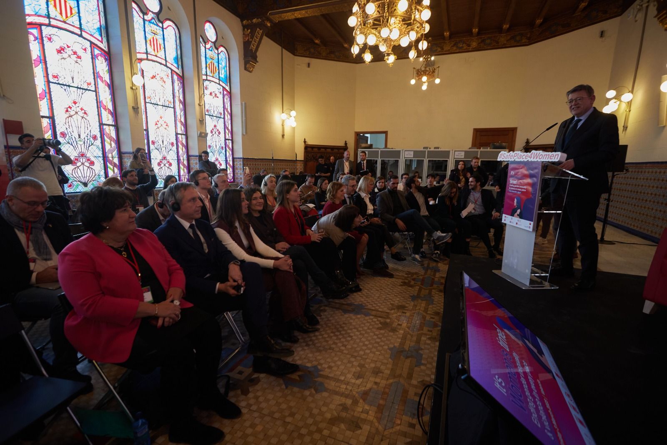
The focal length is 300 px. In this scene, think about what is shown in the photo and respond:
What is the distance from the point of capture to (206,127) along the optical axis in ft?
27.3

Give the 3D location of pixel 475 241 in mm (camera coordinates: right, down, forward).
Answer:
(2772, 363, 5832)

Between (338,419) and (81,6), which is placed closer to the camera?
(338,419)

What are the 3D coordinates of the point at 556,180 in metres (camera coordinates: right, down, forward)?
(1.93, -0.37, 2.57)

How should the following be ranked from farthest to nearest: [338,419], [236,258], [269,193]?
[269,193] > [236,258] > [338,419]

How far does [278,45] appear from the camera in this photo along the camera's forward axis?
1042 cm

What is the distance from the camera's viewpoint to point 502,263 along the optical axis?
8.49ft

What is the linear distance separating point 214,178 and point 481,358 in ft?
14.4

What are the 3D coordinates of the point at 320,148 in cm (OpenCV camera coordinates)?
(-52, -300, 1215)

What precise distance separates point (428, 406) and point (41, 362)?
2208 mm

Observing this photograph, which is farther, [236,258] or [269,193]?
[269,193]

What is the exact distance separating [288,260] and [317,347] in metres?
0.71

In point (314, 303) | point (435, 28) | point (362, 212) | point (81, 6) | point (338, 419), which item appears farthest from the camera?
point (435, 28)

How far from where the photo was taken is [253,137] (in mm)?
9805

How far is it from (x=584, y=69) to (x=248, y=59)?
986 centimetres

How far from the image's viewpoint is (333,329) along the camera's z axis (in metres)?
2.57

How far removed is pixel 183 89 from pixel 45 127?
3339mm

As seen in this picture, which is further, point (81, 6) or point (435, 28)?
point (435, 28)

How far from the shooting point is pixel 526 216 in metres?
2.22

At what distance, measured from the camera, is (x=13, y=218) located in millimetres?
1930

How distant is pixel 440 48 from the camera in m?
10.8

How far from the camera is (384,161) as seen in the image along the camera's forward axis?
32.8 ft

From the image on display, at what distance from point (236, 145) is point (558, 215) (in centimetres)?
877
